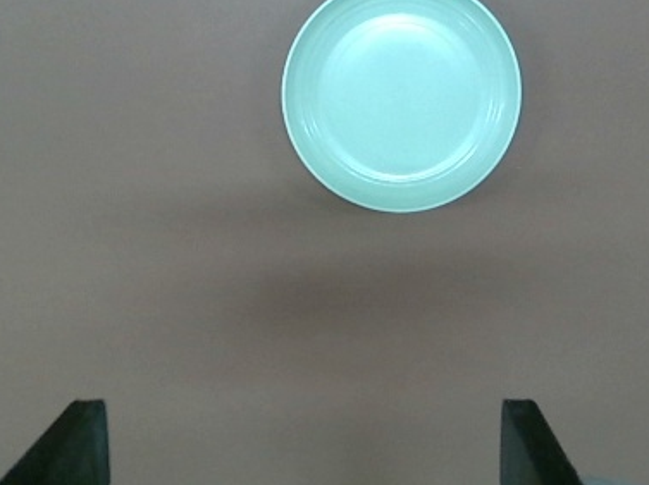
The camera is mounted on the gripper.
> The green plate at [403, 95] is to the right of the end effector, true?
Yep.
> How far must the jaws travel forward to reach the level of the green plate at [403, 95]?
41.5 cm.
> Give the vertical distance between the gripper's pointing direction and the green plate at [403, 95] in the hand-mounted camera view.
Up 8.3 cm.
